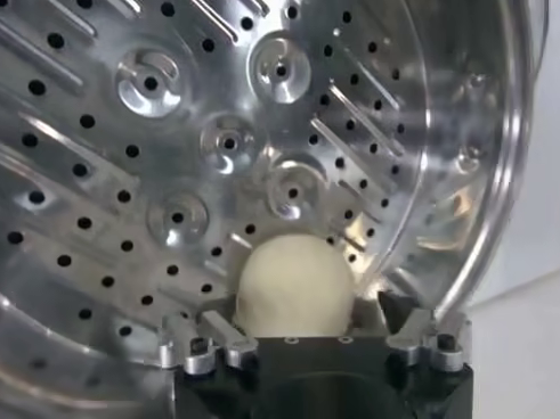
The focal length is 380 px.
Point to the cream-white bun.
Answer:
(294, 287)

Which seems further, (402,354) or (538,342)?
(538,342)

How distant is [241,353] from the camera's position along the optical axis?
0.483ft

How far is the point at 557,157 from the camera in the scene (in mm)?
536

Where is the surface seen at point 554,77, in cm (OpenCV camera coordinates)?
(37.4, -17.9, 49.7)

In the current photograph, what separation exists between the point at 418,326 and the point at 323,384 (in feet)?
0.193

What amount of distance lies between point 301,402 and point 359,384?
0.022m

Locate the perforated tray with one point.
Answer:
[154, 194]

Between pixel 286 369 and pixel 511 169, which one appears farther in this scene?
pixel 511 169

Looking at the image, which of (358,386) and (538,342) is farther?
(538,342)

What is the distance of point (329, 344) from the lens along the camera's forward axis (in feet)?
0.517

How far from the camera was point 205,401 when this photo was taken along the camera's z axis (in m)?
0.130

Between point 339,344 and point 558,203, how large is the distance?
57.8 centimetres

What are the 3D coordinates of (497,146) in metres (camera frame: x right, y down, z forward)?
(0.146, -0.042, 0.246)

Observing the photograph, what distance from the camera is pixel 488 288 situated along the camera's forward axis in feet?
1.799

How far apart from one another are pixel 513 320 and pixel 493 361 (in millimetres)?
99

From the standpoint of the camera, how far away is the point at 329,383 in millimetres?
134

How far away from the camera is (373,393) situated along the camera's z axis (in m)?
0.129

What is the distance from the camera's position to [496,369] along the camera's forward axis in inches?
17.34
